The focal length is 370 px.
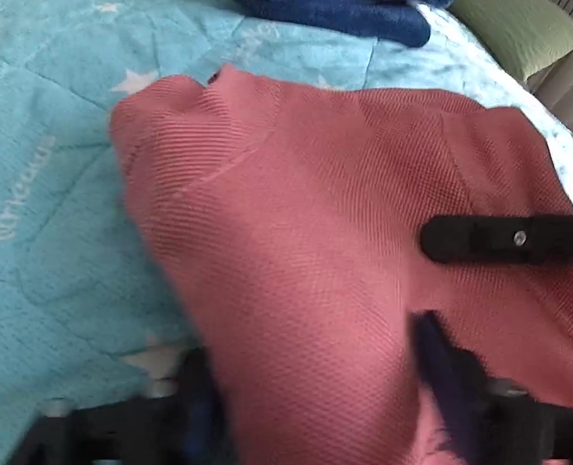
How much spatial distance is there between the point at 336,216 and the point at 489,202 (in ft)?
0.23

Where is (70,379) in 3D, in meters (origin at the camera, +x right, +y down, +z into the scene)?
(-0.069, 0.046, 0.094)

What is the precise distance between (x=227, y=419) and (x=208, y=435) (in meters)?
0.02

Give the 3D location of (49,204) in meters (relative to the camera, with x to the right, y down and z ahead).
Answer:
(-0.095, -0.011, 0.123)

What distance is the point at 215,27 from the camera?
8.49 inches

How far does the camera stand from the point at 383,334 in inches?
3.83

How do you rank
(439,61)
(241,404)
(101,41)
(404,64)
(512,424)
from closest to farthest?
(512,424) → (241,404) → (101,41) → (404,64) → (439,61)

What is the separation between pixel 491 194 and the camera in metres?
0.14

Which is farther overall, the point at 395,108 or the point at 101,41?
the point at 101,41

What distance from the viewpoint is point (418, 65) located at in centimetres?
27.0

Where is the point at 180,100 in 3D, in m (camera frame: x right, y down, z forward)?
(-0.039, -0.047, 0.122)

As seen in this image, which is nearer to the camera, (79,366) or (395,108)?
(79,366)

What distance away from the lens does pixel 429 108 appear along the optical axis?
167 millimetres

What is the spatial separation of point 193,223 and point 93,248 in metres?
0.05

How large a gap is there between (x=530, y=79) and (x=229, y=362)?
4.267ft

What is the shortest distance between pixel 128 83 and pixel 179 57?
1.48 inches

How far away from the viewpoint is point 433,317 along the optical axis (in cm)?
10.3

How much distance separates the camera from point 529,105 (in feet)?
1.44

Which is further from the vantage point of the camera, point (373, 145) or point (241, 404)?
point (373, 145)

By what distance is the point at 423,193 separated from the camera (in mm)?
137

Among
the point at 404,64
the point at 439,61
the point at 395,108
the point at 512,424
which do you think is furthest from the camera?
the point at 439,61

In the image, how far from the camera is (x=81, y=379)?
0.10 meters

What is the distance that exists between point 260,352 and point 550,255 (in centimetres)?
10.0
